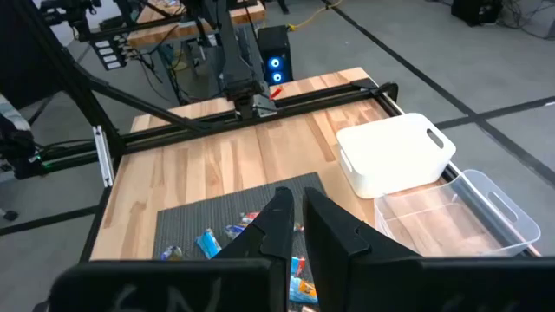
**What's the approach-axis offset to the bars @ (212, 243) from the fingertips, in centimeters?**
about 32.5 cm

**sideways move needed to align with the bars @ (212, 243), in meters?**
0.125 m left

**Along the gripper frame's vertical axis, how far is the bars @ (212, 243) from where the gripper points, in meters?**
0.275 m down

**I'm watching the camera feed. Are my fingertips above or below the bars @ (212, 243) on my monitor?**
above

